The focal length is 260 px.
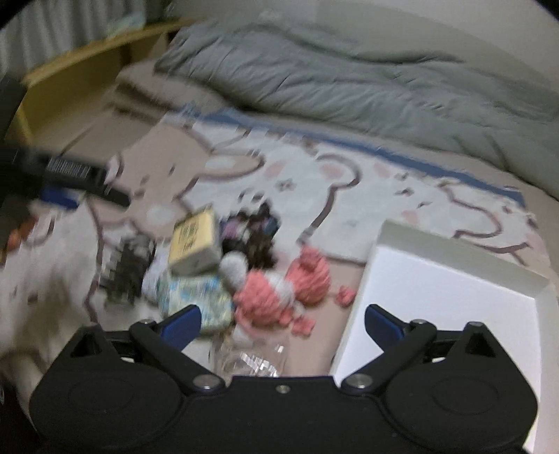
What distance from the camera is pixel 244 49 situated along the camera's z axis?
64.1 centimetres

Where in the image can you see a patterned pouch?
[196,300]

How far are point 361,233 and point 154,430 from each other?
0.37m

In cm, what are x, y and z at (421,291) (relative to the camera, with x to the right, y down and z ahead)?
(17.7, 6.3, 30.2)

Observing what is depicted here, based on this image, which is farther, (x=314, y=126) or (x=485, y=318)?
(x=314, y=126)

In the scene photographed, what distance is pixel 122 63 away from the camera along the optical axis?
0.82m

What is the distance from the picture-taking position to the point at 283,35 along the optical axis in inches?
28.38

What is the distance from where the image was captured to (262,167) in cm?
47.9

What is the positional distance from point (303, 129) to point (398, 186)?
304mm

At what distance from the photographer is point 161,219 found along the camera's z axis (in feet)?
1.29

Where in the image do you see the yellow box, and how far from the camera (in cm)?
[194, 240], 25.4 cm

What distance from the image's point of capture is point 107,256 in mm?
335

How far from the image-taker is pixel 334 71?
2.174 feet

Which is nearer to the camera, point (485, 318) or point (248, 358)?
point (248, 358)

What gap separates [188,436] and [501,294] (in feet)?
1.41

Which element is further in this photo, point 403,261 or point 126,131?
point 126,131

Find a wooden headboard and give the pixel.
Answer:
(80, 66)

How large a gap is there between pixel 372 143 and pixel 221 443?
65.8 centimetres

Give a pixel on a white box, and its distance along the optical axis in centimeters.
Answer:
[454, 304], 28.6 centimeters

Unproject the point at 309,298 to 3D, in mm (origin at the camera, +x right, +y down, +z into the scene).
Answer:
(25, 60, 280)

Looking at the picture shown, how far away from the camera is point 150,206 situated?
41.5cm
